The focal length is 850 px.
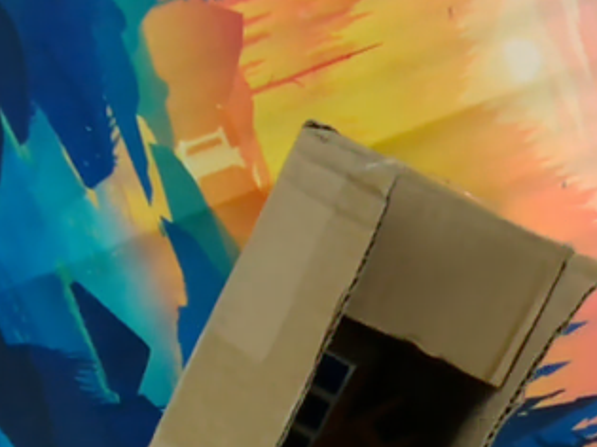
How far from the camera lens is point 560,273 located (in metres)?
0.297

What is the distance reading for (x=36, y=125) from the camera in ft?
1.530

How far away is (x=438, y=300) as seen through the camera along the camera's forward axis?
0.997 feet

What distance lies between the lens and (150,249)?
1.515ft

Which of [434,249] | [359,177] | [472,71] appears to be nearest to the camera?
[359,177]

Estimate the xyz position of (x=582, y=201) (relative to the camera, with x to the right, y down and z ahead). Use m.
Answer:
(0.148, -0.012, 0.435)

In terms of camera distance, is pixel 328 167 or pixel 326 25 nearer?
pixel 328 167

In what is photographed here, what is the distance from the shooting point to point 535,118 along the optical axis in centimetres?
43.7

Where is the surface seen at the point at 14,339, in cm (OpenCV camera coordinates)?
(-15.1, 6.3, 47.2)

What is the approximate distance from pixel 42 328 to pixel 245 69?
175 mm

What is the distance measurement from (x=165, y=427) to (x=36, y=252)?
7.35 inches

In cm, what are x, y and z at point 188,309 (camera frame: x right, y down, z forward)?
(-5.8, 4.6, 46.1)

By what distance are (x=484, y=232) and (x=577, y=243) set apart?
6.10 inches

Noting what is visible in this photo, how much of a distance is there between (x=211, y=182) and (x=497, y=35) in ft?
0.547

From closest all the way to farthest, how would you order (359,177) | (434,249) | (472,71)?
1. (359,177)
2. (434,249)
3. (472,71)

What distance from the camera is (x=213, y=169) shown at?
0.457 metres

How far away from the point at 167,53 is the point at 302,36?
7.0cm

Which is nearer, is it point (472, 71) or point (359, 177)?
point (359, 177)

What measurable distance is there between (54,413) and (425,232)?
0.859ft

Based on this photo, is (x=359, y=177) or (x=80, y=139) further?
(x=80, y=139)

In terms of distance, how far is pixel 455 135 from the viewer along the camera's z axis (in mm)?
442

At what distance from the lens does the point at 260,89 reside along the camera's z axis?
1.486 feet

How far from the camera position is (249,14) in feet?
1.484
